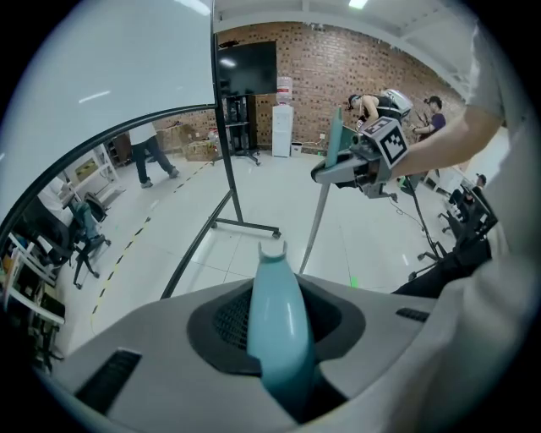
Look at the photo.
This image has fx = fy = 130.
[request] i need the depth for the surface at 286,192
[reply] About 1.36 meters.
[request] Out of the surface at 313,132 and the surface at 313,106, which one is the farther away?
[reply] The surface at 313,132 sits farther back.
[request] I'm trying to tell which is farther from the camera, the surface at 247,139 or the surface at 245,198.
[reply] Looks like the surface at 247,139.
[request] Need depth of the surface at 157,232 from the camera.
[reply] 0.93 meters.
